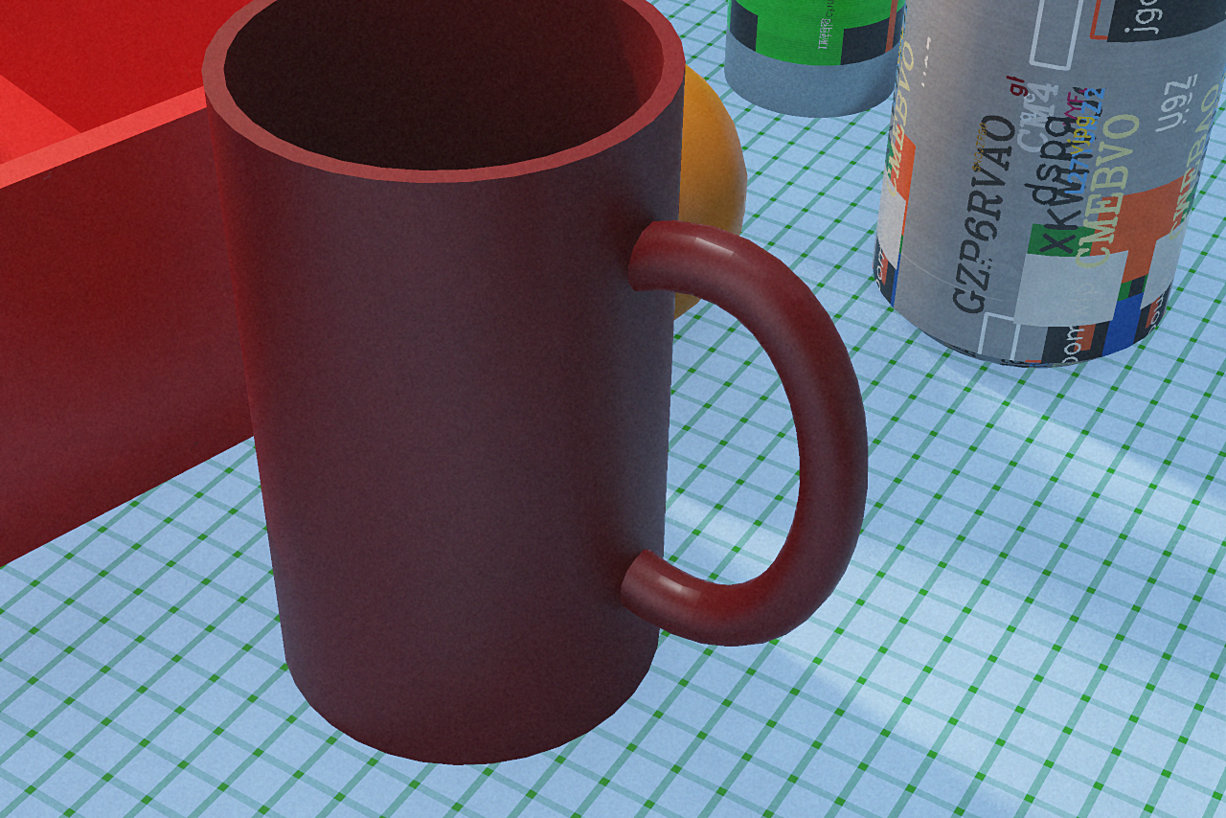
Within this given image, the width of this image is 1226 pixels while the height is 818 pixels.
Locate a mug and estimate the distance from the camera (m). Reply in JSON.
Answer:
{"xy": [492, 362], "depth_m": 0.248}

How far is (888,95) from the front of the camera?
18.72 inches

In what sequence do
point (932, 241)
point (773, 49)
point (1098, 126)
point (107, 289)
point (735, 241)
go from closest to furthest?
point (735, 241) → point (107, 289) → point (1098, 126) → point (932, 241) → point (773, 49)

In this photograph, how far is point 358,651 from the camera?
0.288m

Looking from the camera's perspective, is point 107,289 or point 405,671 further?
point 107,289

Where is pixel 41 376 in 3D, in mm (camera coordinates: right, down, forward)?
(-101, -6, 320)

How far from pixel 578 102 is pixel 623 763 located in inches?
4.27

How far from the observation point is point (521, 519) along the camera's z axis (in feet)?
0.878

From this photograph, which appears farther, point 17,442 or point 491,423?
point 17,442

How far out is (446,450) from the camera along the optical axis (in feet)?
0.844

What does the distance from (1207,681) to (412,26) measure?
0.577 feet

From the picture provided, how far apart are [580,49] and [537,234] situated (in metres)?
0.055

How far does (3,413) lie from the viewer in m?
0.318

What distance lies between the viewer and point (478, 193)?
0.758 feet

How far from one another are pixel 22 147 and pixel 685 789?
0.819 feet

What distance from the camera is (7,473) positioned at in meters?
0.325

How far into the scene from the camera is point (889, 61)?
0.467 metres

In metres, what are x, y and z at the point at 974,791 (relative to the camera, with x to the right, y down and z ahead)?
(0.059, 0.063, 0.297)
